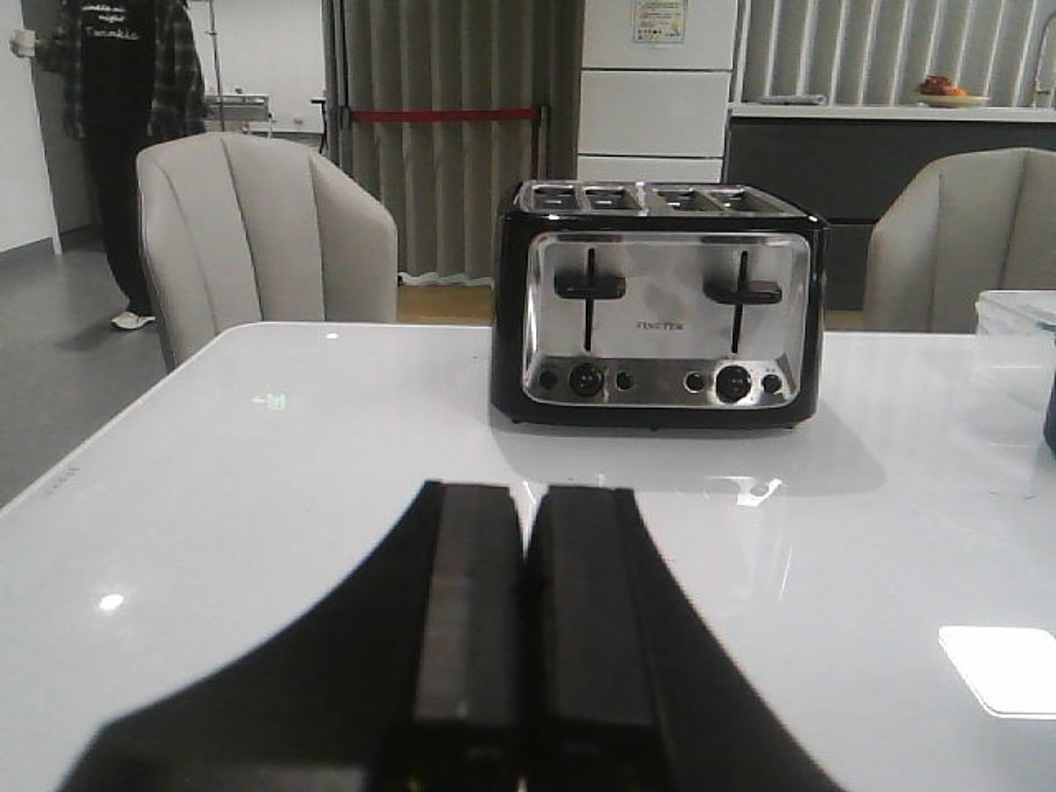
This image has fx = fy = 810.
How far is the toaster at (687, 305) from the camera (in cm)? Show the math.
Physical size ≈ 24.8 cm
Edge pixels: (498, 300), (821, 309)
Apparent size = √((821 - 498)² + (309 - 300)²) = 323 px
Depth = focal length · physical size / apparent size = 810 · 24.8 / 323 = 62.2 cm
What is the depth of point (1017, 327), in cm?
73.6
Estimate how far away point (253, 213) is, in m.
1.603
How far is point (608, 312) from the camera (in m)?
0.625
